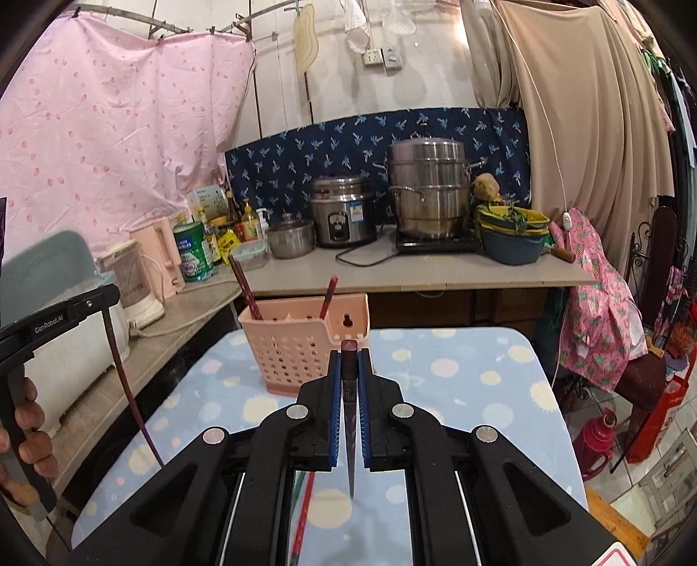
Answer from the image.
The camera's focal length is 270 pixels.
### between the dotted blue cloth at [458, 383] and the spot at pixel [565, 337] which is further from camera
The spot at pixel [565, 337]

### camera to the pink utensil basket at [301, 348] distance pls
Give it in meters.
Roughly 0.370 meters

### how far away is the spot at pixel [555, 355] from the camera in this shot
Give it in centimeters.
Roughly 74.8 centimeters

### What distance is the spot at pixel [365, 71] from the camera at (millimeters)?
Roughly 968 millimeters

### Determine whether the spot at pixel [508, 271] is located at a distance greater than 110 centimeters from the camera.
No

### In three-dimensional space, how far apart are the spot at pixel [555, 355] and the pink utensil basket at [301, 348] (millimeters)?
Roughly 903 millimeters

